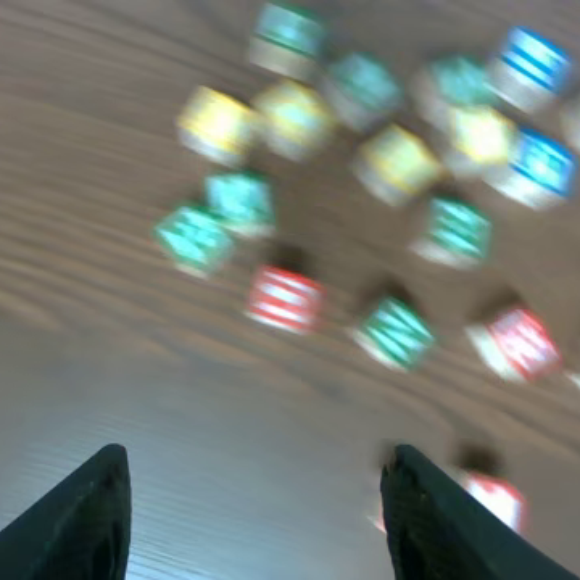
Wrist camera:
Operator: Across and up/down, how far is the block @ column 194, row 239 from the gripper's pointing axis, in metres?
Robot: The gripper should go 0.035 m to the left and 0.037 m down.
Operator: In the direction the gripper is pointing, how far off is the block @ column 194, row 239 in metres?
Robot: 0.222 m.
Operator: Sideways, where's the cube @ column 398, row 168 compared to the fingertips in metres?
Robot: 0.090 m to the right, approximately.
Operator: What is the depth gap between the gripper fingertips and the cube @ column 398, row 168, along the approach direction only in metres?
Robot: About 0.255 m, forward only.
